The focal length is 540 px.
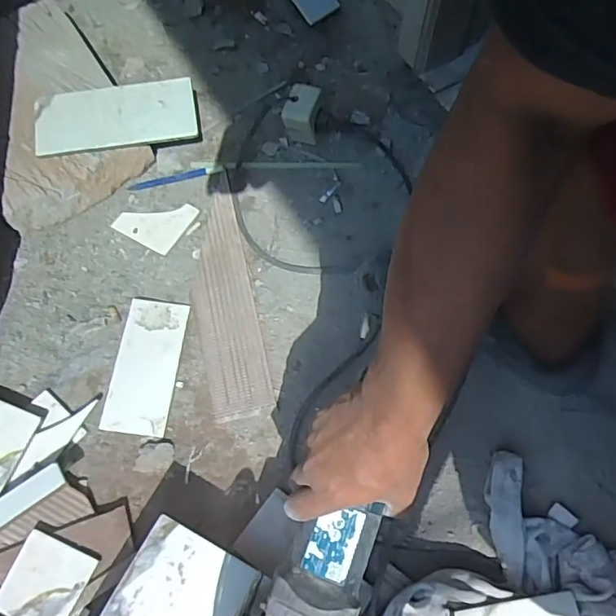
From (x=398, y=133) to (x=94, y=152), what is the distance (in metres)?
0.41

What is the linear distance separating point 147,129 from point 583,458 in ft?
2.14

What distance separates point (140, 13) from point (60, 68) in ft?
0.74

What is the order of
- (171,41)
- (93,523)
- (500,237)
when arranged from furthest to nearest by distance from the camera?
(171,41) → (93,523) → (500,237)

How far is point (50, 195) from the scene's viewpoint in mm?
678

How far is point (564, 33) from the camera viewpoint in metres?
0.21

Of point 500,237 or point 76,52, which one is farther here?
point 76,52

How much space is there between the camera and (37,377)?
0.64m

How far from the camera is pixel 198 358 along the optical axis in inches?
26.18

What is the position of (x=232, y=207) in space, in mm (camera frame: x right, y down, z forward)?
(-102, -137, 734)

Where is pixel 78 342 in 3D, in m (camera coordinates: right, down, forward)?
(-0.282, 0.043, 0.666)

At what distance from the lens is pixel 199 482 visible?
1.994ft

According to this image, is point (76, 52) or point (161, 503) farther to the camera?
point (76, 52)

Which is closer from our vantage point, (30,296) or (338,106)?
(30,296)

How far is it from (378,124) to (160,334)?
16.75 inches

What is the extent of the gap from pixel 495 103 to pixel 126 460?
1.753 feet

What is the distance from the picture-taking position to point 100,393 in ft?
2.12

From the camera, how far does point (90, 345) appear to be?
0.67 meters

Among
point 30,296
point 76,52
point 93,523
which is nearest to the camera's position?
point 93,523

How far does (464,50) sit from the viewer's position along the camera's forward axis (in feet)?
2.38

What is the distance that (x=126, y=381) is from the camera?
0.65 metres

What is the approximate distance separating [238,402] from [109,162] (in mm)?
353

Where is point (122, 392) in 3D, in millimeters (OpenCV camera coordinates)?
(-221, 101, 644)
